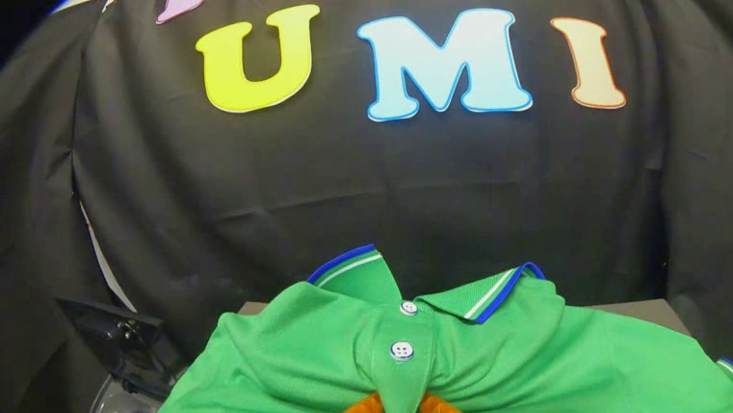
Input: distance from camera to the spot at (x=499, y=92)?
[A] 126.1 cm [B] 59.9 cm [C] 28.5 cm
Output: B
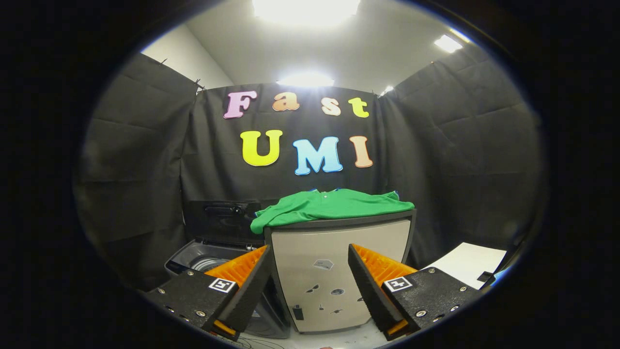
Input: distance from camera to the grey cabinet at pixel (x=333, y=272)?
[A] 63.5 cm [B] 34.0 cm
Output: B
